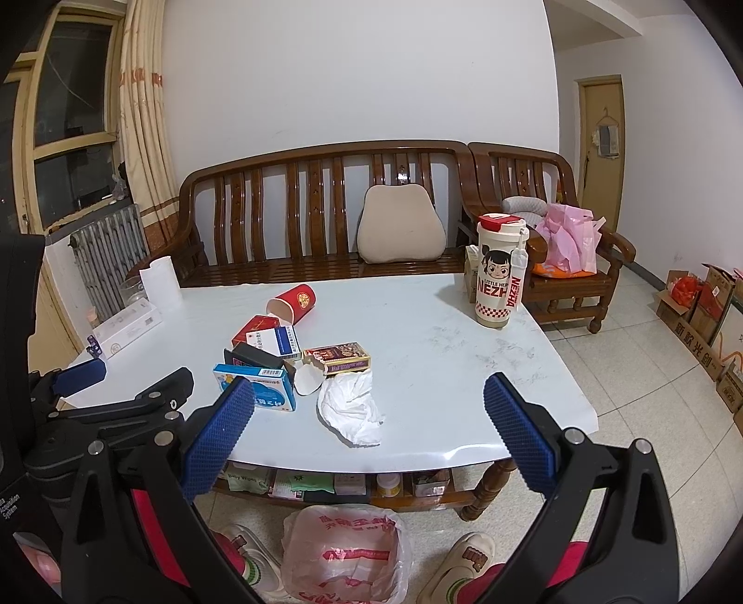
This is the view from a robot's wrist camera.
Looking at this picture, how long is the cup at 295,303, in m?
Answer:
It's about 0.090 meters long.
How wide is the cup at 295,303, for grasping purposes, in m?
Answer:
Maybe 0.058 meters.
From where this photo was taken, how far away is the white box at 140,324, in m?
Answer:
About 0.511 meters from the camera.
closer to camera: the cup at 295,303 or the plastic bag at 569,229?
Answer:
The cup, I think.
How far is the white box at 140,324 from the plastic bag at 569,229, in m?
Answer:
approx 1.541 meters
